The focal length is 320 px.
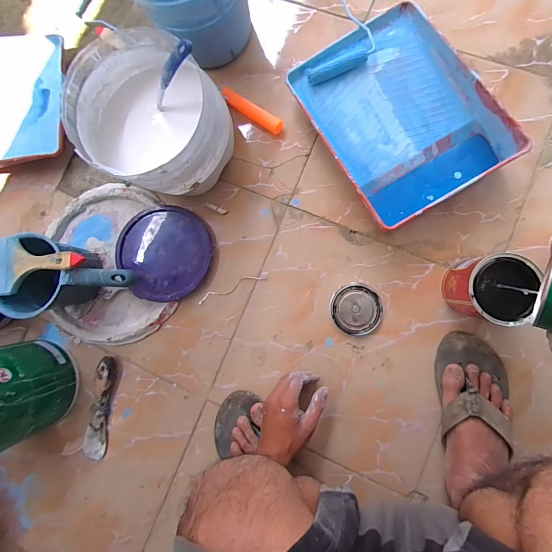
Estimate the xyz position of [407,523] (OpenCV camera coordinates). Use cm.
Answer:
(17.1, 31.5, 44.1)

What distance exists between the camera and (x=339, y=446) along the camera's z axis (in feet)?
2.020

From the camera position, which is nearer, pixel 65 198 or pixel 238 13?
pixel 238 13

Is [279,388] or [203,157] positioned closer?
[203,157]

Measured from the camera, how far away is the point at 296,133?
63.1 cm

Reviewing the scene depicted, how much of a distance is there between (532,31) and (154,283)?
874mm

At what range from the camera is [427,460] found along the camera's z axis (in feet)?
1.918

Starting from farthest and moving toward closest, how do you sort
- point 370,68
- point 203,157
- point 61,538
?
point 61,538, point 370,68, point 203,157

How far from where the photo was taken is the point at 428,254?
1.931 ft

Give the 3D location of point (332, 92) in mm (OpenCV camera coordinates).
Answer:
(109, -353, 586)

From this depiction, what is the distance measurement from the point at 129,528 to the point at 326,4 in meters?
1.111

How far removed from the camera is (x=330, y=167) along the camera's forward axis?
0.614m

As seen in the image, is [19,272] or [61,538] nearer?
[19,272]

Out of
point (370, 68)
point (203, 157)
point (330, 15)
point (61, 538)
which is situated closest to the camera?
point (203, 157)

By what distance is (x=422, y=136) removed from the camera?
57.2 cm

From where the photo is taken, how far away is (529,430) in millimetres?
549

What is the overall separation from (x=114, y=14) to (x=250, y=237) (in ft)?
1.952

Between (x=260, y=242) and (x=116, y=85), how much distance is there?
0.388 m

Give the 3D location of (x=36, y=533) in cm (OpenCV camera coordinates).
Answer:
(-48.1, 51.3, 72.4)

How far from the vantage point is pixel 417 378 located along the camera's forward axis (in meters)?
0.589

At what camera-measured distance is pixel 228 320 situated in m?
0.651

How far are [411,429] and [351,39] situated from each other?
2.376 feet

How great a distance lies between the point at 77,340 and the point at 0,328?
0.201 metres
